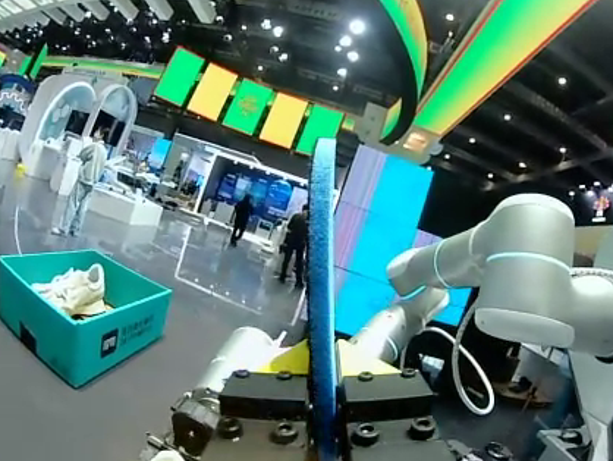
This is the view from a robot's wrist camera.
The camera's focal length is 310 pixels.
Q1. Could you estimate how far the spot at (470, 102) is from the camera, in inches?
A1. Approximately 161.9 inches.

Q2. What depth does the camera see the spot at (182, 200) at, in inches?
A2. Approximately 264.4 inches.

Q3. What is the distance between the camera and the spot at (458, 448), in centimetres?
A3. Around 157.0 centimetres.

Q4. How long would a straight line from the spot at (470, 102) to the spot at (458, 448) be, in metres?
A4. Best guess: 4.652 metres.

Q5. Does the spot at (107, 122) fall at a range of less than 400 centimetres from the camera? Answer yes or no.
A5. No

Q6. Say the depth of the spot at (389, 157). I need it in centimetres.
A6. The spot at (389, 157) sits about 227.9 centimetres away.

